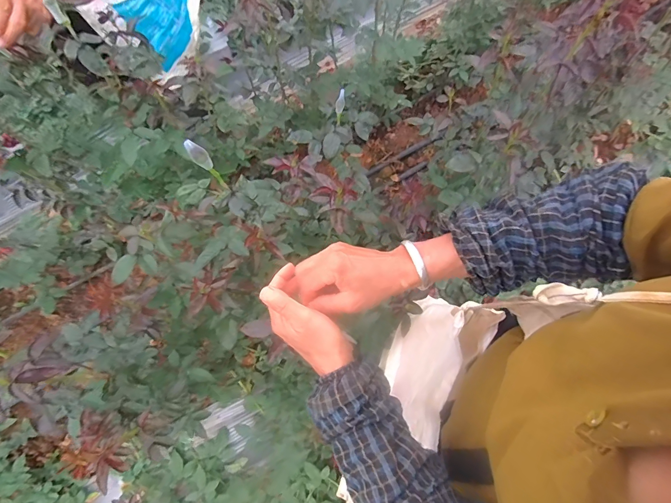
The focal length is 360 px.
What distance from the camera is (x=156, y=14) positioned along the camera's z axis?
0.93 metres

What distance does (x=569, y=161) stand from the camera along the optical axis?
114.7cm

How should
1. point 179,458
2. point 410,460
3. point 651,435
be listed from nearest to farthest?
point 651,435 < point 410,460 < point 179,458

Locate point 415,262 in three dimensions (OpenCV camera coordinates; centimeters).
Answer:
(8.1, 1.1, 36.1)

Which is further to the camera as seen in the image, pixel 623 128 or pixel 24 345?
pixel 623 128

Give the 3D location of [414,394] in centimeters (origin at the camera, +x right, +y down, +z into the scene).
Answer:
(11.7, 21.2, 53.5)

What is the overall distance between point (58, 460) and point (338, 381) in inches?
44.86

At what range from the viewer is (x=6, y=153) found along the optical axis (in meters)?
0.70

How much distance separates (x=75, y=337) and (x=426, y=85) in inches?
48.56

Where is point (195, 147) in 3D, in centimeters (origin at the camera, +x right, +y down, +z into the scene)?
(-15.4, -11.5, 39.5)

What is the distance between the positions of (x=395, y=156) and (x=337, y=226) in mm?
716

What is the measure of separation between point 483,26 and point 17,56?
3.604 ft

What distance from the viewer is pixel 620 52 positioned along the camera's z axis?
78.3cm

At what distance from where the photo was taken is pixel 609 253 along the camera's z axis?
12.20 inches

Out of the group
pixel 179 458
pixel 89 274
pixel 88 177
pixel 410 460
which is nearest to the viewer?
pixel 410 460

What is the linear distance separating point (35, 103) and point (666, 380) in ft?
3.24

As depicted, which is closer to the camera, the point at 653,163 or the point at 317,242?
the point at 317,242

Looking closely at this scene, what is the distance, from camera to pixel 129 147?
0.65 m

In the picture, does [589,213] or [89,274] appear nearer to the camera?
[589,213]

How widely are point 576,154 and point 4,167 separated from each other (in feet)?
4.92

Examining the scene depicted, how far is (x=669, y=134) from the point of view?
1183 mm

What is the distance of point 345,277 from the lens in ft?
1.16

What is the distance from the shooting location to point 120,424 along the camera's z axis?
0.58 metres
